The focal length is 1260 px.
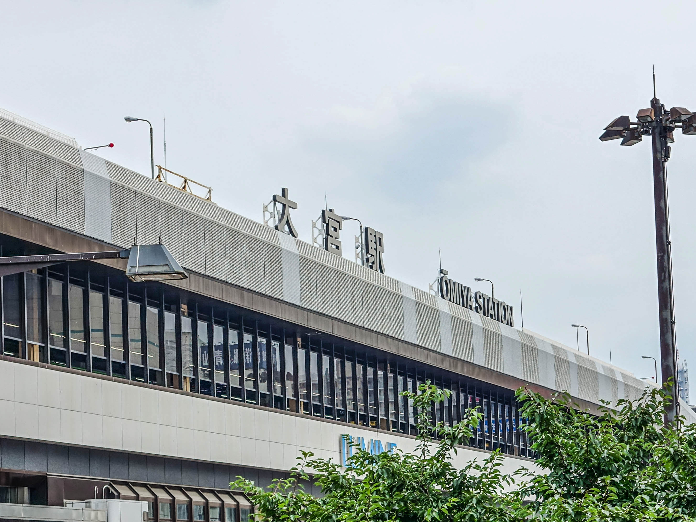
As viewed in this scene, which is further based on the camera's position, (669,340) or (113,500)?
(113,500)

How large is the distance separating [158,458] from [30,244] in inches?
316

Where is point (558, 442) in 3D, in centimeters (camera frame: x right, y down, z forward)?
(289, 249, 1725)

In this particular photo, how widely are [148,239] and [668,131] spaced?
16.0m

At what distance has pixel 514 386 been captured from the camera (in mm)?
59869

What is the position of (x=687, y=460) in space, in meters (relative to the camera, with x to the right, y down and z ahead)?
(4.52, 2.66, 16.74)

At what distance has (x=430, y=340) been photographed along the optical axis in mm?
51199

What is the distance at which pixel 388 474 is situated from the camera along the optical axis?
1707 centimetres

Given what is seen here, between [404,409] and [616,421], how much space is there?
33048mm

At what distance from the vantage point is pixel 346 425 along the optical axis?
4473 cm

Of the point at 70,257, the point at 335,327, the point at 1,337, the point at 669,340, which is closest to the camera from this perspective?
the point at 70,257

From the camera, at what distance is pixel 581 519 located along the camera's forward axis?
49.0 feet

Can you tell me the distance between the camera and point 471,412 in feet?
60.3

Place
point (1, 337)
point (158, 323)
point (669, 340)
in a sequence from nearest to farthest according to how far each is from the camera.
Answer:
point (669, 340) → point (1, 337) → point (158, 323)

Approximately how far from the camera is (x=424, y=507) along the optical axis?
54.6 feet

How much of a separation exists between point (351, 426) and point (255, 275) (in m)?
8.59

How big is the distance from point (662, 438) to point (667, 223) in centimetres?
503

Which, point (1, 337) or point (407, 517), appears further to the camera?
point (1, 337)

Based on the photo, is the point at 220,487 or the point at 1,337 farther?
the point at 220,487

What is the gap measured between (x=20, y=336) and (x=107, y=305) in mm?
3831

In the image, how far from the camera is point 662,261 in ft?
70.7

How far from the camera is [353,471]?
2060 centimetres

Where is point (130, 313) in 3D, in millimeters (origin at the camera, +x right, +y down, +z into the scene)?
(-5992, 1452, 34830)
